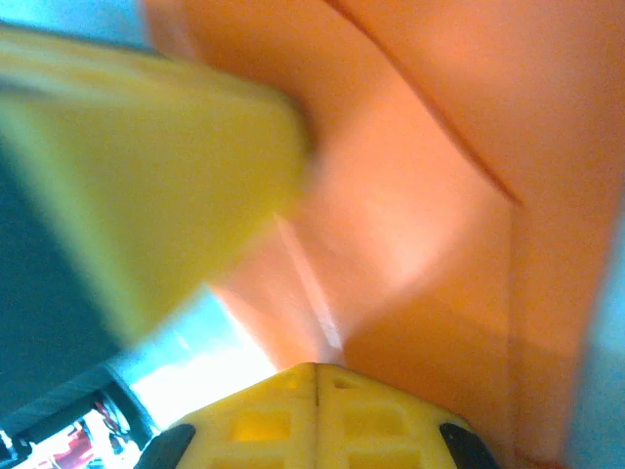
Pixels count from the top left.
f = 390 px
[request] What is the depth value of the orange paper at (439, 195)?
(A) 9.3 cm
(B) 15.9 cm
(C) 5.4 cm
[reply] (C) 5.4 cm
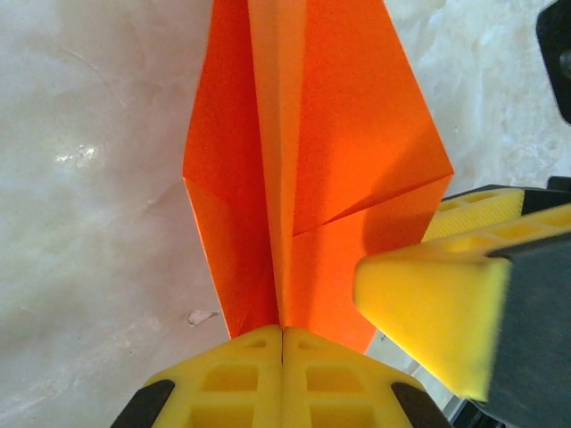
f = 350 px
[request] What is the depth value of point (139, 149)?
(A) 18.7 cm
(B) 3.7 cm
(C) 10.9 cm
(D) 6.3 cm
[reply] (C) 10.9 cm
